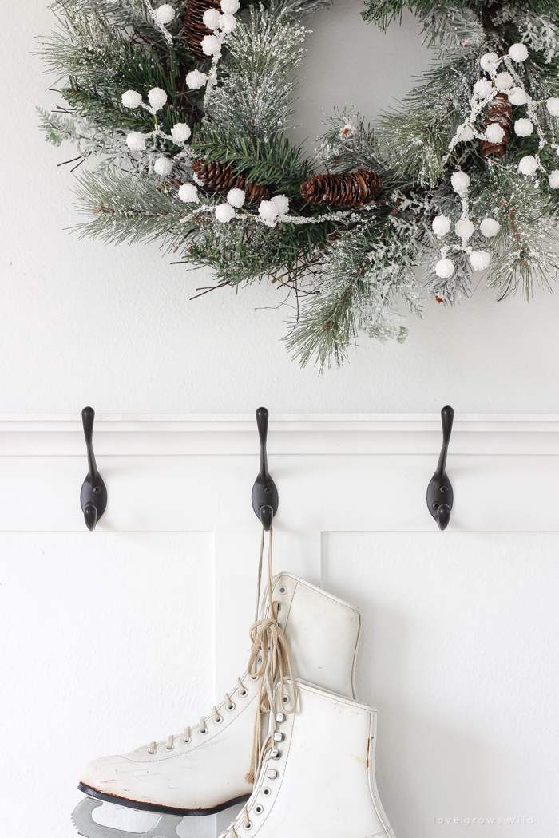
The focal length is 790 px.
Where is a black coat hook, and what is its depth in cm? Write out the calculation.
Position in the image: (441, 478)
Edge pixels: (439, 529), (447, 405)
Size in the image = √((447 − 439)² + (529 − 405)²) = 124 px
Real size ≈ 13.7 cm
Depth = focal length × real size / size in the image = 790 × 13.7 / 124 = 87.3 cm
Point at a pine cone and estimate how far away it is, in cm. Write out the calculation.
Position in the image: (343, 188)
Edge pixels: (301, 191), (382, 186)
Size in the image = √((382 − 301)² + (191 − 186)²) = 81 px
Real size ≈ 8.0 cm
Depth = focal length × real size / size in the image = 790 × 8.0 / 81 = 78.0 cm
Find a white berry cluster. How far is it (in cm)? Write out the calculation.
Position in the image: (237, 203)
Edge pixels: (179, 195), (287, 212)
Size in the image = √((287 − 179)² + (212 − 195)²) = 109 px
Real size ≈ 10.9 cm
Depth = focal length × real size / size in the image = 790 × 10.9 / 109 = 79.0 cm
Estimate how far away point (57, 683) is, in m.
0.888
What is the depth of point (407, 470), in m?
0.883
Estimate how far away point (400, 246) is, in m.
0.799
